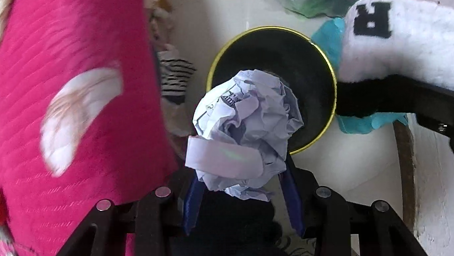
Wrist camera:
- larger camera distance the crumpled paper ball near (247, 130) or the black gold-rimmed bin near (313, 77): black gold-rimmed bin
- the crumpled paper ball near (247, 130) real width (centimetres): 5
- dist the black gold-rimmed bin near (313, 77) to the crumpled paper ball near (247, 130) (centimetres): 40
